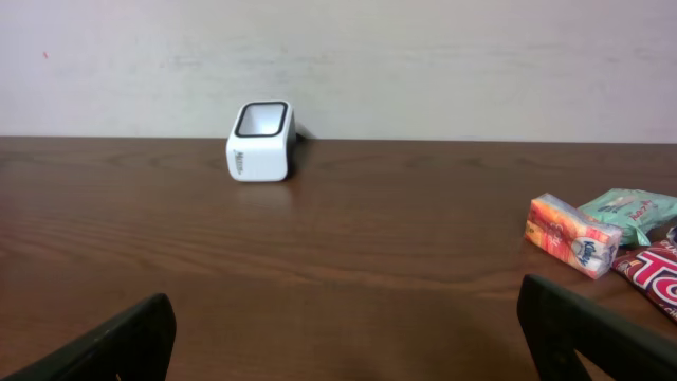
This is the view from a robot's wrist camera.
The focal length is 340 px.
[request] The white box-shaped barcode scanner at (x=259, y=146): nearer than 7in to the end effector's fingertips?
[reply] No
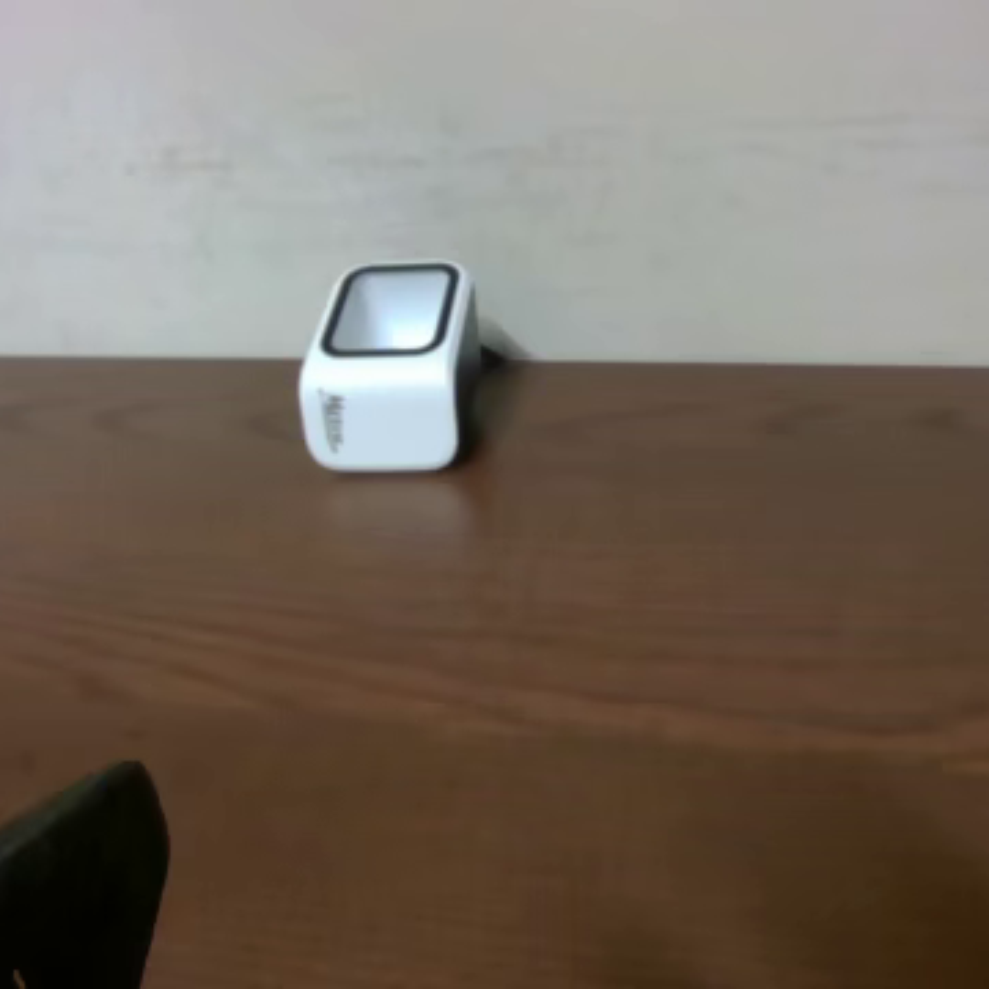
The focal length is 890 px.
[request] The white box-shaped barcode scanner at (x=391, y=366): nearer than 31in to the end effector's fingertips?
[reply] Yes
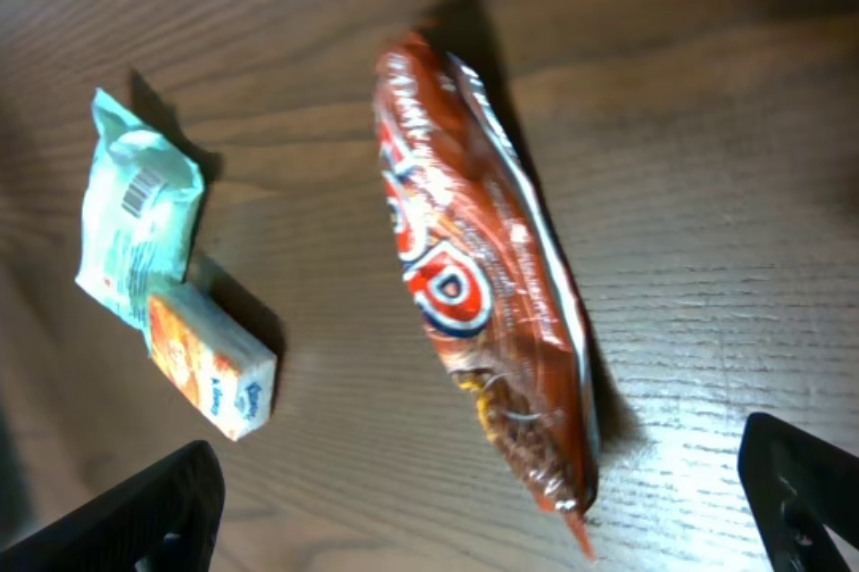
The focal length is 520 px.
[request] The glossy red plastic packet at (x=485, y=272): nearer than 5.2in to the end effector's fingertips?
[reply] Yes
